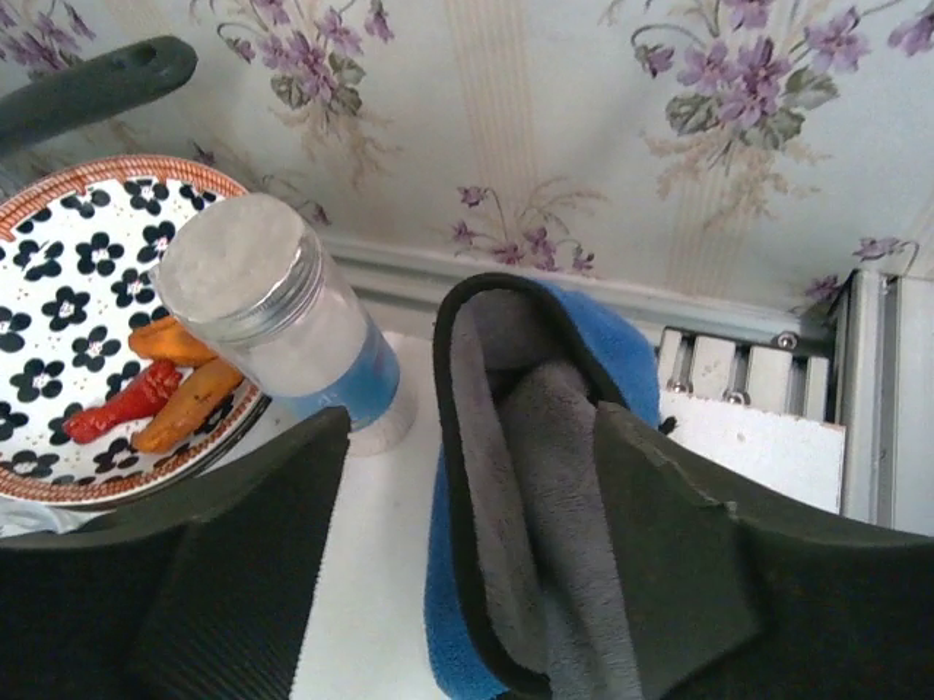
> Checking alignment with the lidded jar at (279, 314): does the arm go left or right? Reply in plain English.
Pretty sure it's left.
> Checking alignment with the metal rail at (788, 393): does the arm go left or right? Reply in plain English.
Pretty sure it's right.
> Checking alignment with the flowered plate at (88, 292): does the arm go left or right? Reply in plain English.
Pretty sure it's left.
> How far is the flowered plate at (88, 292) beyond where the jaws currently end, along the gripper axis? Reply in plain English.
Roughly 6.5 inches ahead of the tips.
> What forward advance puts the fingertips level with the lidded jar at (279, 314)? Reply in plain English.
Estimated 2.2 inches.
